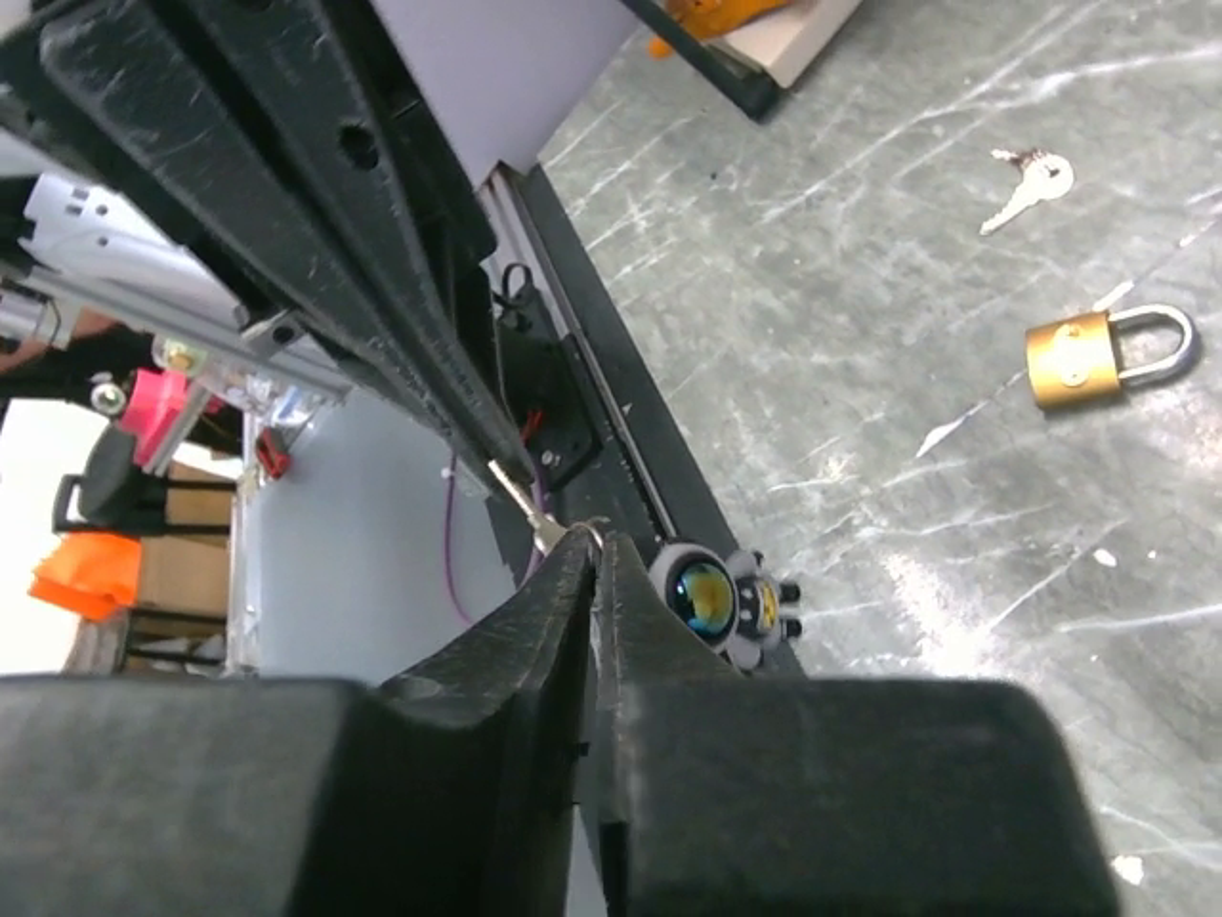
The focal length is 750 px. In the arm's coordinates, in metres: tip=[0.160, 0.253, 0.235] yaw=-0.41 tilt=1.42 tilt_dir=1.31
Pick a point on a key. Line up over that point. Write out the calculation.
Key: at (1045, 170)
Where the gripper would land: (1012, 695)
Gap right in the picture: about 0.069 m
Gap up in the picture: about 0.231 m
Picture right, in the arm's axes = (cos(yaw), sin(yaw)) = (cos(-0.41), sin(-0.41)) = (0.917, -0.399)
Picture up, in the arm's axes = (-sin(yaw), cos(yaw)) = (0.399, 0.917)
Move = gap right * picture right + gap up * picture up = 0.069 * (0.917, -0.399) + 0.231 * (0.399, 0.917) = (0.155, 0.184) m
Target = tip + move = (0.160, 0.253) + (0.155, 0.184) = (0.315, 0.437) m
Length of the move = sqrt(0.155^2 + 0.184^2) = 0.241 m
Lined up already (within 0.02 m)? 0.241 >= 0.02, so no
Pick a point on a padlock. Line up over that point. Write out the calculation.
Padlock: at (1072, 354)
Where the gripper would land: (1012, 695)
Gap right in the picture: about 0.057 m
Gap up in the picture: about 0.126 m
Picture right, in the arm's axes = (cos(yaw), sin(yaw)) = (cos(-0.41), sin(-0.41)) = (0.917, -0.399)
Picture up, in the arm's axes = (-sin(yaw), cos(yaw)) = (0.399, 0.917)
Move = gap right * picture right + gap up * picture up = 0.057 * (0.917, -0.399) + 0.126 * (0.399, 0.917) = (0.103, 0.093) m
Target = tip + move = (0.160, 0.253) + (0.103, 0.093) = (0.263, 0.346) m
Length of the move = sqrt(0.103^2 + 0.093^2) = 0.139 m
Lined up already (within 0.02 m)? 0.139 >= 0.02, so no
